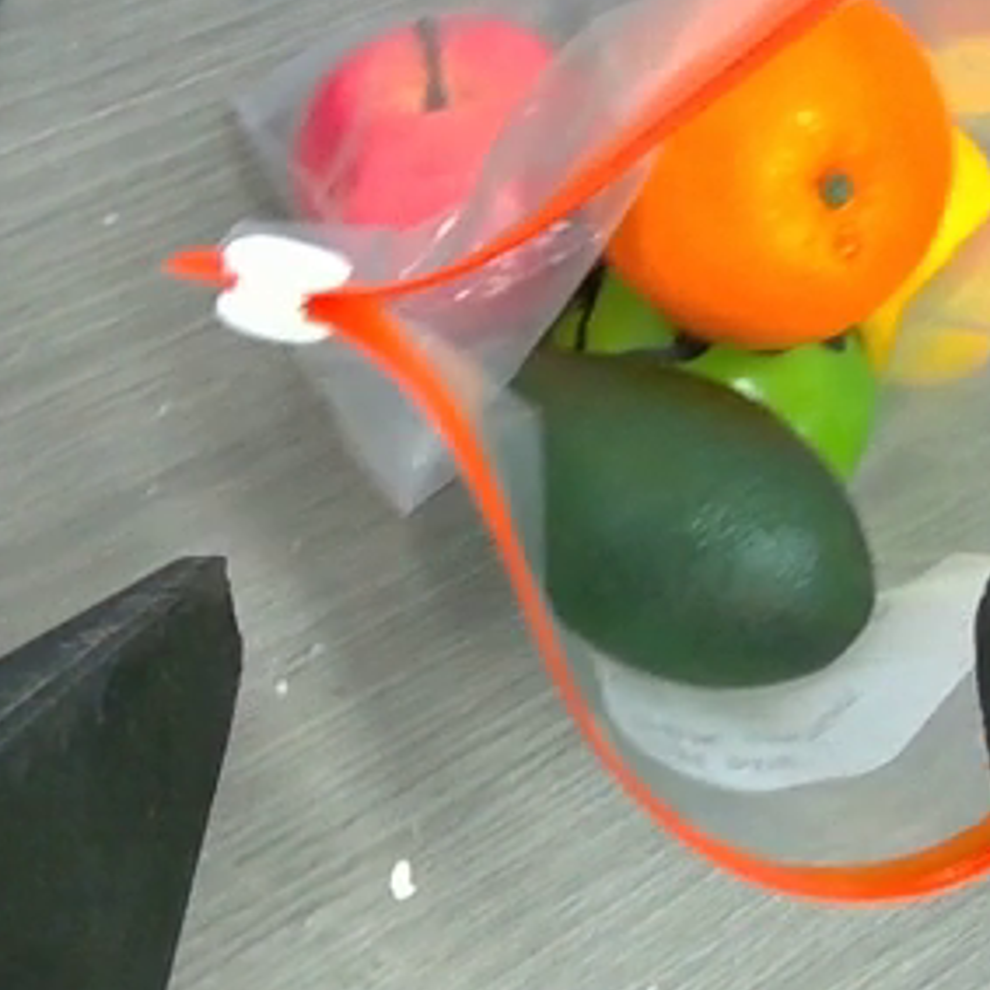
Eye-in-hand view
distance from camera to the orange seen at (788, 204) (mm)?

around 258 millimeters

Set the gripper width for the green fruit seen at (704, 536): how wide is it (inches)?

around 2.3 inches

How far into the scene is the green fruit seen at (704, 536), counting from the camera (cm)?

around 25.7 centimeters

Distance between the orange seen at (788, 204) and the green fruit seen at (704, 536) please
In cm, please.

around 6.4 centimeters

